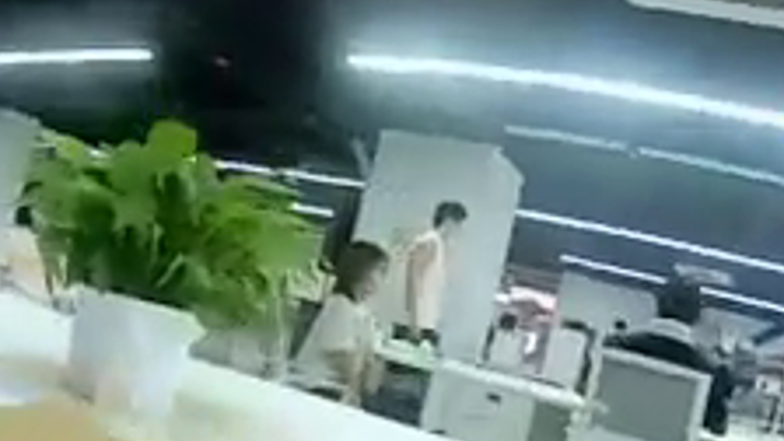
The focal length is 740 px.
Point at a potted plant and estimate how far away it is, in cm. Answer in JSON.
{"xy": [173, 246], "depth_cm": 79.5}
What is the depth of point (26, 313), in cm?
146.9
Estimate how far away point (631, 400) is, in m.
2.582
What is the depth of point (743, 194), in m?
4.209
